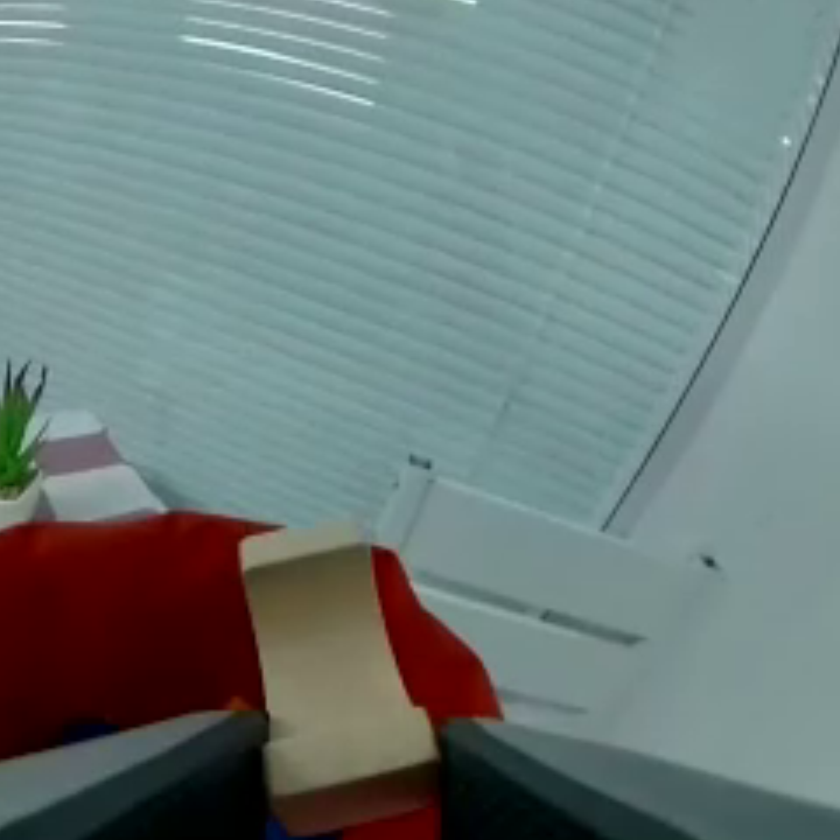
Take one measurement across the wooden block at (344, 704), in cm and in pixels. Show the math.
True size ≈ 6.1 cm
Opposite edges: (323, 528), (358, 820)
Size in pixels = √((358 − 323)² + (820 − 528)²) = 294 px
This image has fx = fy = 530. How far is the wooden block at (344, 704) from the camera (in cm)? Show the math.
Distance = focal length × true size ÷ size in pixels = 530 × 6.1 ÷ 294 = 11.0 cm
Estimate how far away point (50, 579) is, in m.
0.152
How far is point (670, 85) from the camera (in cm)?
37.5
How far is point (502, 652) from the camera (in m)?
0.589
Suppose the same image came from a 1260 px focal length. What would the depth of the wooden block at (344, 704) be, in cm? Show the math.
Distance = focal length × true size ÷ size in pixels = 1260 × 6.1 ÷ 294 = 26.1 cm
